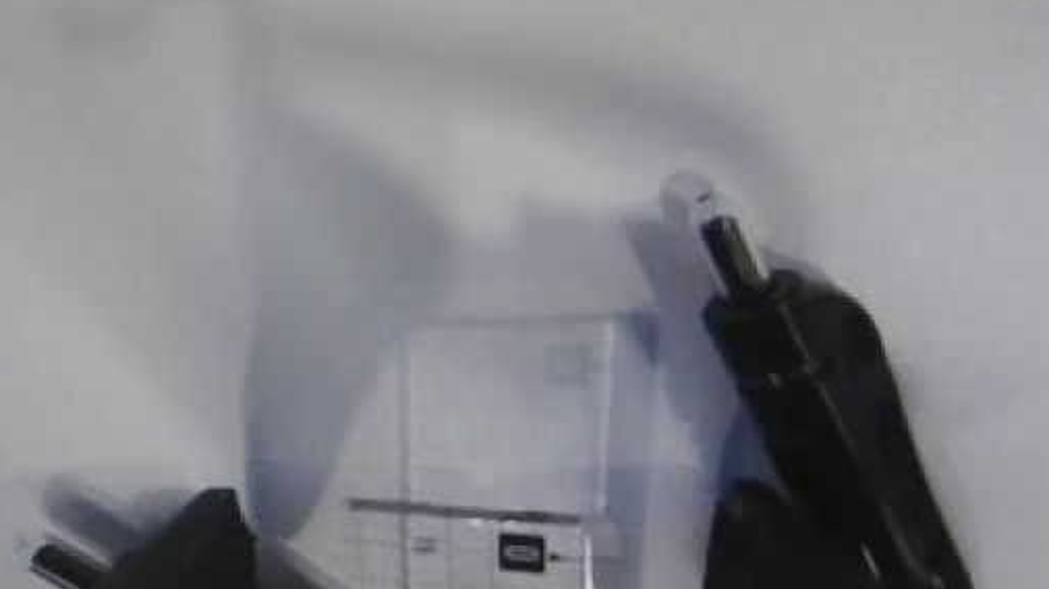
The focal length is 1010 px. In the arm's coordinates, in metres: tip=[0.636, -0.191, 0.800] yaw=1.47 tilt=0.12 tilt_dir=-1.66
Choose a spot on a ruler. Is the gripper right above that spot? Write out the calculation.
Ruler: at (508, 529)
Spot straight below the gripper: (471, 514)
Gap right in the picture ≈ 0.005 m
Gap up in the picture ≈ 0.008 m
Picture right, in the arm's axes = (cos(yaw), sin(yaw)) = (cos(1.47), sin(1.47)) = (0.101, 0.995)
Picture up, in the arm's axes = (-sin(yaw), cos(yaw)) = (-0.995, 0.101)
Move = gap right * picture right + gap up * picture up = 0.005 * (0.101, 0.995) + 0.008 * (-0.995, 0.101) = (-0.007, 0.006) m
Goal = tip + move = (0.636, -0.191) + (-0.007, 0.006) = (0.629, -0.185) m
Length of the move = sqrt((-0.007)^2 + 0.006^2) = 0.009 m
Lined up (within 0.02 m)? 0.009 < 0.02, so yes
